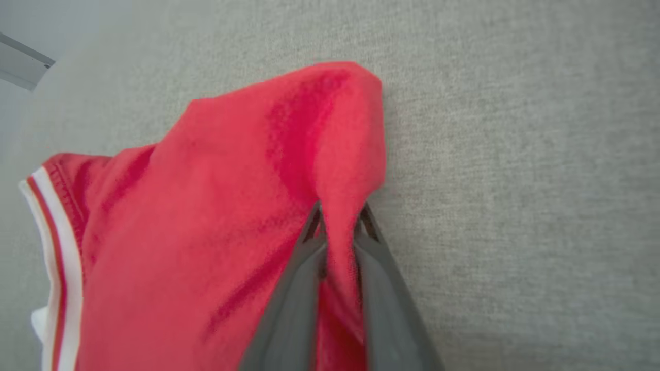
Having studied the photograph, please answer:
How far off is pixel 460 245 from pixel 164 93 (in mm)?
218

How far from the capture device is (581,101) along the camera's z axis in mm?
92

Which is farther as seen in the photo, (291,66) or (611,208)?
(291,66)

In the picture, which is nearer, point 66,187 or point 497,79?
point 497,79

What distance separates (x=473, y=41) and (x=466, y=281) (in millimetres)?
103

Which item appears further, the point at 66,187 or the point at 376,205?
the point at 66,187

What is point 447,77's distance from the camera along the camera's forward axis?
113 mm

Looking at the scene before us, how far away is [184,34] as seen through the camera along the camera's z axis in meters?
0.201

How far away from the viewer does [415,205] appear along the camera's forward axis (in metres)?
0.105

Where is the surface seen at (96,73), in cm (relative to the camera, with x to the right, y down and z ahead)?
(-24.0, -11.5, 25.3)

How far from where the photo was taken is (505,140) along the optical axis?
98mm

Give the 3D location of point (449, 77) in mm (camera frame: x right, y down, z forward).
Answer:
(54, -48, 112)

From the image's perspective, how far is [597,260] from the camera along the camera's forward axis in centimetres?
8.1

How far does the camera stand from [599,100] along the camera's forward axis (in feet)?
0.296

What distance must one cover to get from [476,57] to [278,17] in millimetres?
123

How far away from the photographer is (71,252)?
139 mm

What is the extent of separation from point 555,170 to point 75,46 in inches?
19.95

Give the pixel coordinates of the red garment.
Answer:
(232, 216)
